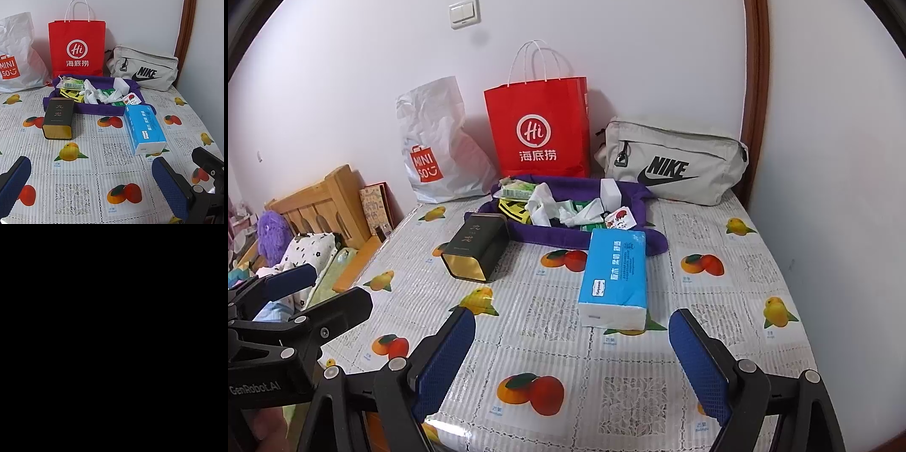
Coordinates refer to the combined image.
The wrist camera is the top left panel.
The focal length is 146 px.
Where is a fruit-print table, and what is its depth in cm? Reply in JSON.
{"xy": [79, 198], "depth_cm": 28.7}
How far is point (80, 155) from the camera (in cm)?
37.4
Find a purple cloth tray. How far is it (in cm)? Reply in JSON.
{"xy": [100, 109], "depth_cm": 48.3}
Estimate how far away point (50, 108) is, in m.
0.41
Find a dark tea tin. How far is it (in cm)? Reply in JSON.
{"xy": [59, 118], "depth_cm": 38.5}
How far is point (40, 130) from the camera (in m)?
0.43
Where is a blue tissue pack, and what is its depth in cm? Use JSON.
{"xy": [144, 128], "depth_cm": 37.8}
